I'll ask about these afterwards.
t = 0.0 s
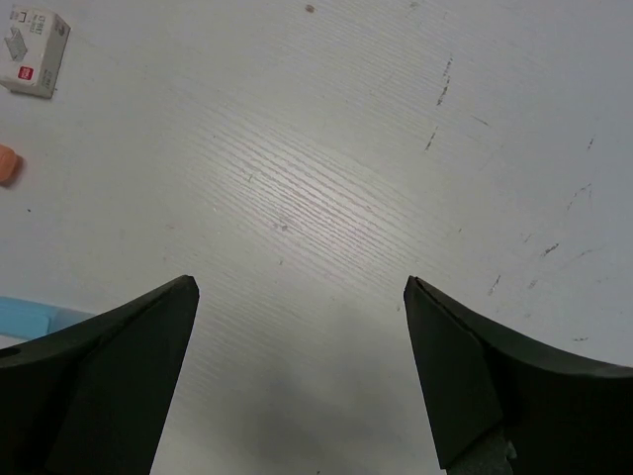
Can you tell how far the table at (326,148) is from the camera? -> 26.1 cm
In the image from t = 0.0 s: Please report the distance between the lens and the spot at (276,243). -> 25.5 cm
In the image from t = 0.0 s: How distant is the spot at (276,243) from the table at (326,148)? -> 7.2 cm
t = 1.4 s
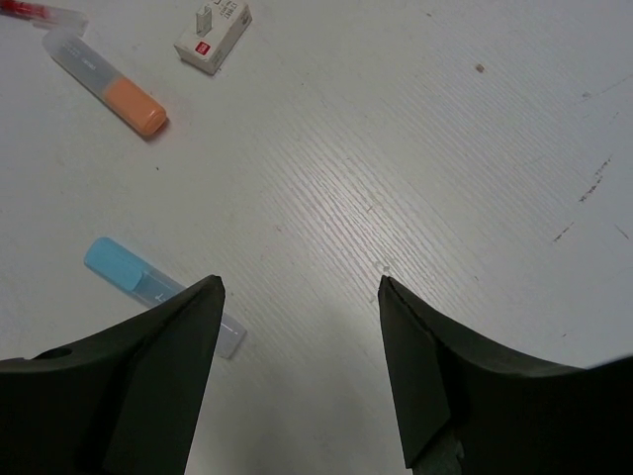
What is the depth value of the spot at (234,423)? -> 24.0 cm
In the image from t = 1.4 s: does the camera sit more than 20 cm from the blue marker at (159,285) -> yes
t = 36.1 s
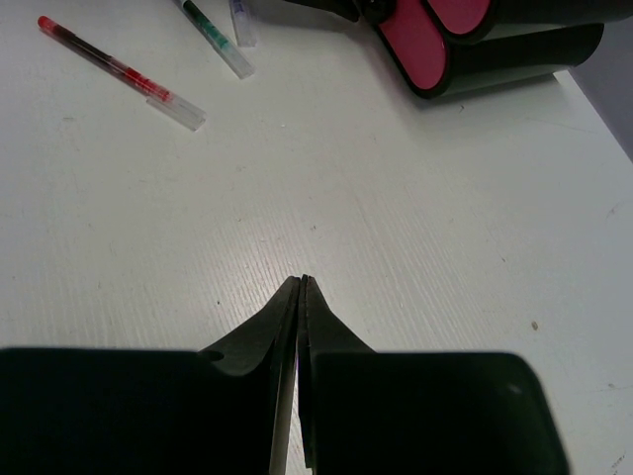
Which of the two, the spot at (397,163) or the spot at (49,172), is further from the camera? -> the spot at (397,163)
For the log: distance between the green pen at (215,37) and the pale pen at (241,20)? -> 3.4 cm
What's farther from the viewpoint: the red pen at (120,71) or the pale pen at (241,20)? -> the pale pen
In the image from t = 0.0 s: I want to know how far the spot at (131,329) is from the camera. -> 9.8 cm
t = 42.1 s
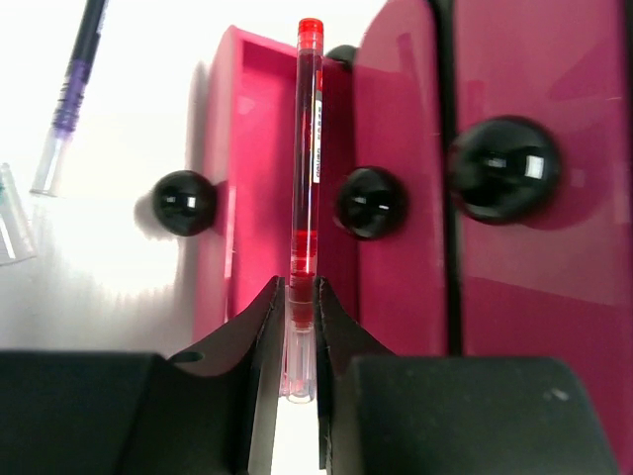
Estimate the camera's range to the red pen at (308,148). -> 13.3 cm
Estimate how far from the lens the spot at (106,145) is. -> 19.4 cm
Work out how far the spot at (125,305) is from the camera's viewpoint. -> 19.4 cm
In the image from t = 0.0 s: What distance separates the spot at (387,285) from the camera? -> 25.1 cm
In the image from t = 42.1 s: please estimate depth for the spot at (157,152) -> 20.6 cm
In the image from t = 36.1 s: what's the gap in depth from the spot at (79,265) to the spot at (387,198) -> 7.2 cm
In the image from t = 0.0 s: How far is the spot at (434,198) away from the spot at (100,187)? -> 22.5 cm
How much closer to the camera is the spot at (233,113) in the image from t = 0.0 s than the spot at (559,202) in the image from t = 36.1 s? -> 8.9 cm
